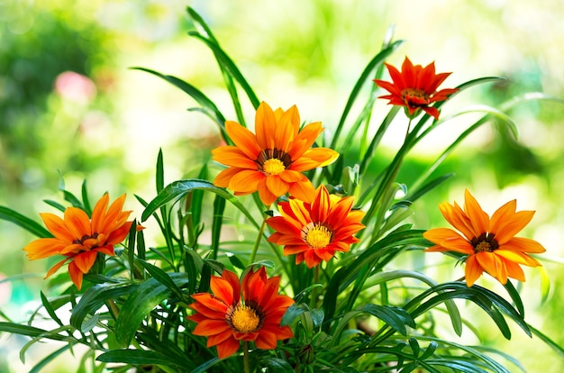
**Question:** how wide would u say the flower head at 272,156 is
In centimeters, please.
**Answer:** My estimate is 7.1 centimetres.

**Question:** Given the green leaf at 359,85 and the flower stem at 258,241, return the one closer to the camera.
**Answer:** The closer one is the flower stem.

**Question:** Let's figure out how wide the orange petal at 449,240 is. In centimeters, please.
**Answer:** Maybe 1.0 centimetres.

